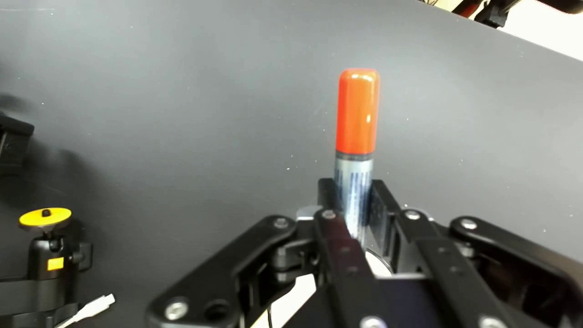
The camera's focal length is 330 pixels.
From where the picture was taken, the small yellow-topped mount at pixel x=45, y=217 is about 266 millimetres away.
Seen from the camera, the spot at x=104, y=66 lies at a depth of 321 millimetres.
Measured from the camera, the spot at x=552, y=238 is 337 millimetres away.
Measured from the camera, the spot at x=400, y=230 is 125 millimetres away.
